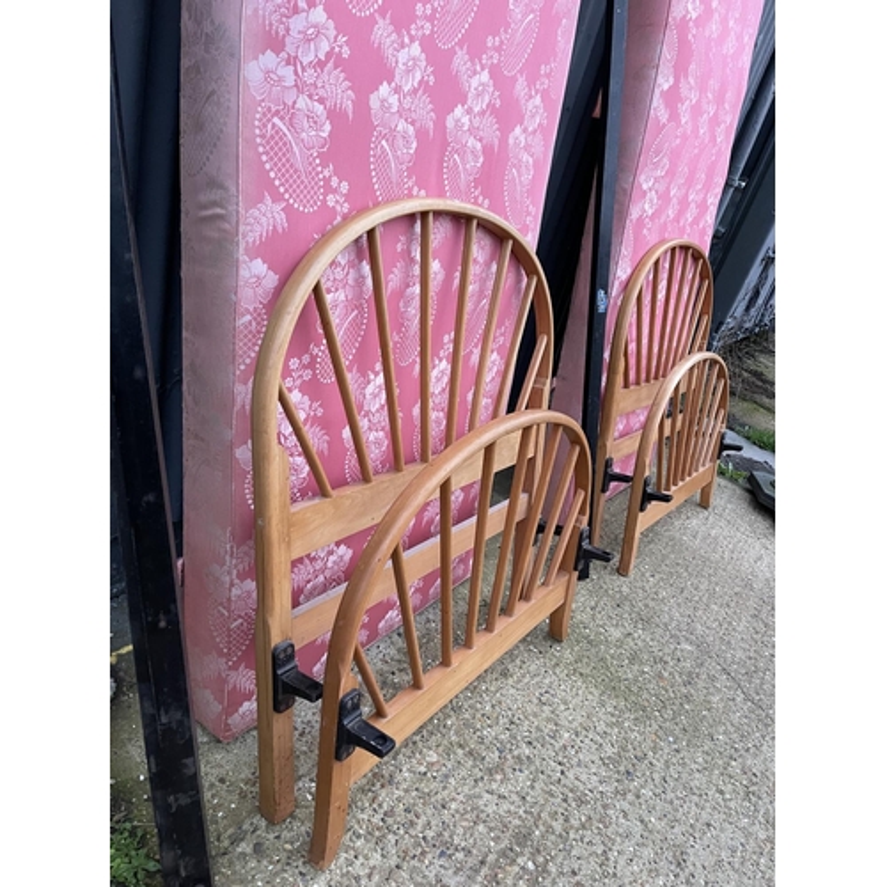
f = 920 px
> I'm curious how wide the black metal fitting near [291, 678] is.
It's about 0.05 m across.
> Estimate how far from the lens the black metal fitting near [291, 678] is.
Maybe 1.34 m.
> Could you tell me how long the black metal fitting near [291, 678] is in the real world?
My estimate is 0.09 m.
